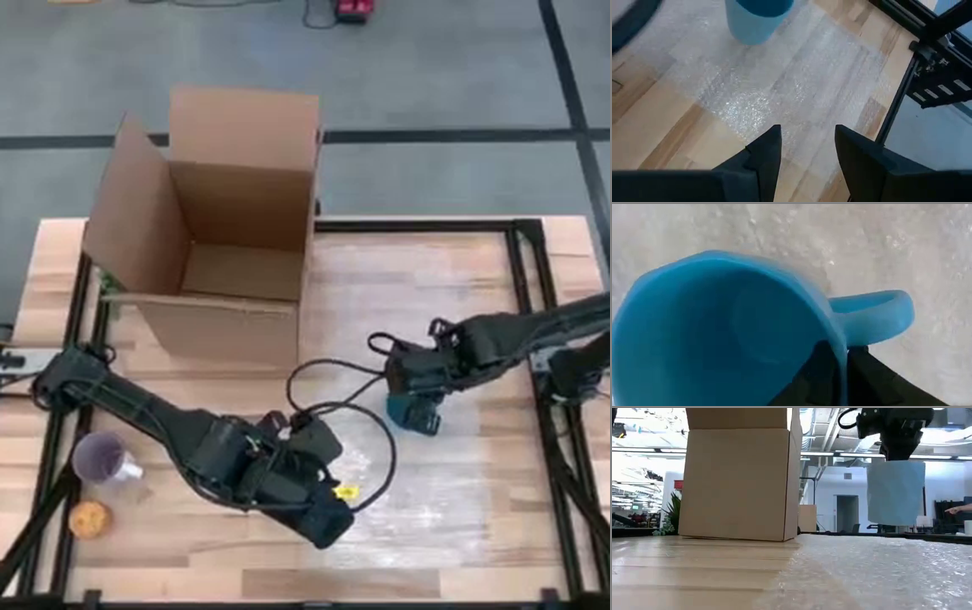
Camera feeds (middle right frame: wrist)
Depth of the spot at (622, 221) from the viewer (centimetres)? A rough figure will do.
About 22 cm.
Could you tell me how far apart the spot at (637, 387) and the spot at (622, 221) really are (centimetres)? A rough figure will do.
About 17 cm.
How far off is the spot at (877, 393) from whoever took this picture (centimetres)? A rough figure will do.
About 6 cm.
Tell me the distance from the viewpoint to the spot at (874, 372). (Unit: centimetres) A rough figure will do.
About 7 cm.
Camera distance of the spot at (737, 400) (centimetres)? A rough figure will do.
About 13 cm.
Roughly how far is the spot at (641, 269) from the spot at (962, 254) in the actual scene (centimetres)? A rough figure will do.
About 28 cm.
